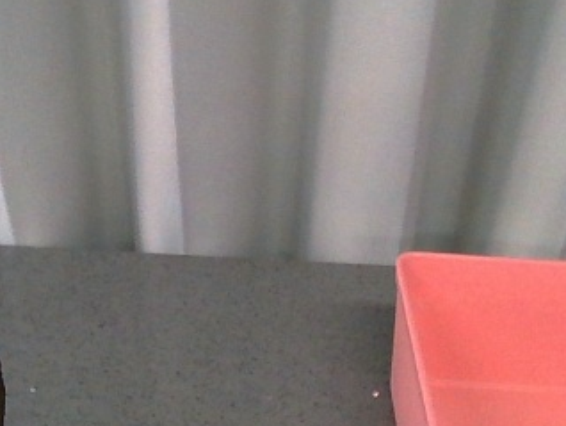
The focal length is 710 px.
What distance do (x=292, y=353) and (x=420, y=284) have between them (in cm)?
11.6

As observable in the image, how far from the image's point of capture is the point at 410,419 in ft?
1.351

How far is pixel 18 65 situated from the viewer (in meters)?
0.577

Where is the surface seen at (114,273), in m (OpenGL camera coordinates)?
(-0.151, -0.054, -0.626)

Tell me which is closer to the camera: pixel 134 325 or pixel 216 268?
pixel 134 325

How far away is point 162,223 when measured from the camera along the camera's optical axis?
0.650 meters

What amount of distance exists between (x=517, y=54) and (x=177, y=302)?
343 millimetres

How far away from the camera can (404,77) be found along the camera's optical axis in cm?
57.7

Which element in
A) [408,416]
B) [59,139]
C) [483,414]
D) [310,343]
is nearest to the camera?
[408,416]

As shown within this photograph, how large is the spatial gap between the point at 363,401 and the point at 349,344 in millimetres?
62

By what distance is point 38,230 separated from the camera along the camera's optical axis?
66.0cm

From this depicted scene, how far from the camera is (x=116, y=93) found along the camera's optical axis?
24.19 inches

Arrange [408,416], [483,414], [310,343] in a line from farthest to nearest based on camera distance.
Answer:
[310,343] > [483,414] > [408,416]

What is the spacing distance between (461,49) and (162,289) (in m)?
0.318

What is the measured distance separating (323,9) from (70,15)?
8.18 inches

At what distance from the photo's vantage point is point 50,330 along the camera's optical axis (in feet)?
1.803

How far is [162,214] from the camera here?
2.113 feet

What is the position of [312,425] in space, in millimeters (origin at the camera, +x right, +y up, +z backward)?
(19, -142, -477)

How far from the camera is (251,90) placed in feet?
1.959

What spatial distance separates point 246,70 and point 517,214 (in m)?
0.266

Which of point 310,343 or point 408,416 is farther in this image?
point 310,343

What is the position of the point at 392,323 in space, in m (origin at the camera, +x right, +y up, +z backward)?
(0.088, -0.090, -0.584)

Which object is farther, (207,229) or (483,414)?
(207,229)
